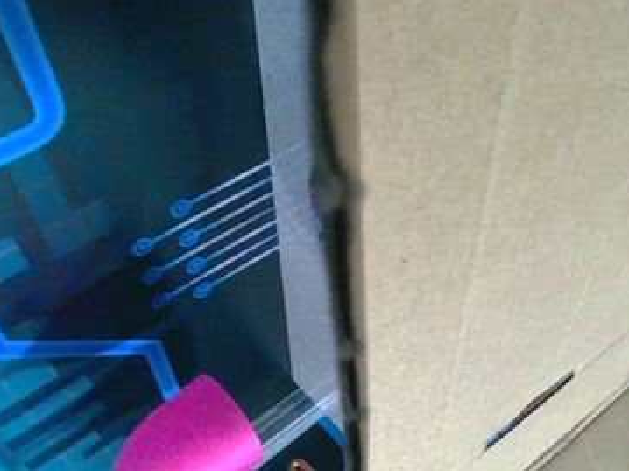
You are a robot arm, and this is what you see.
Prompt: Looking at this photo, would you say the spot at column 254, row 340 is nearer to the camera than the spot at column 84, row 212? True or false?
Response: False

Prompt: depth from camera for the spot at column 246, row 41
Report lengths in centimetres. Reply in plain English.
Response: That's 49.7 centimetres.

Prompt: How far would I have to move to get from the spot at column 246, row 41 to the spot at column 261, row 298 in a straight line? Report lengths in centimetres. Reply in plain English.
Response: 29.5 centimetres

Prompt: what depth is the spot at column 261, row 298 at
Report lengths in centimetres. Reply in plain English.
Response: I'd estimate 71.1 centimetres.

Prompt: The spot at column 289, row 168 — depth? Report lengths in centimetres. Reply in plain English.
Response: Looks like 56.1 centimetres.

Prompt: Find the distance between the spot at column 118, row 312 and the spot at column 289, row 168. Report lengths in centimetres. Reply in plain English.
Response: I get 18.9 centimetres.

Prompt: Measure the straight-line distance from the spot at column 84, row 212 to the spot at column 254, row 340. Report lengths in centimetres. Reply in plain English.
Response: I get 30.2 centimetres.

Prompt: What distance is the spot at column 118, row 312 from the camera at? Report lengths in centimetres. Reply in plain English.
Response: 58.2 centimetres from the camera.

